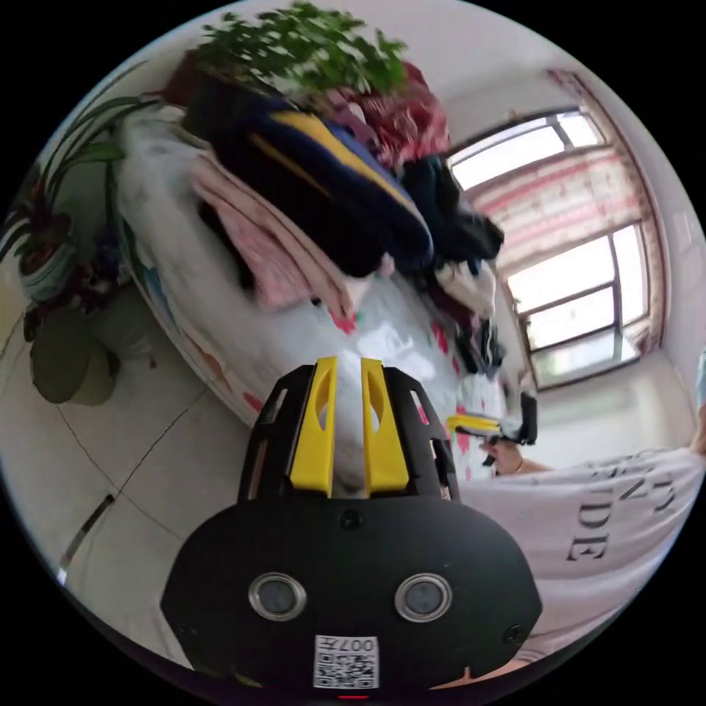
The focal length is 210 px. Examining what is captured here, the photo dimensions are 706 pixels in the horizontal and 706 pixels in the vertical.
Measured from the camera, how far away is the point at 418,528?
1.68 inches

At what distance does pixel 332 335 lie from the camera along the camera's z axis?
0.604 feet

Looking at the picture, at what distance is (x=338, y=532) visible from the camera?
42mm
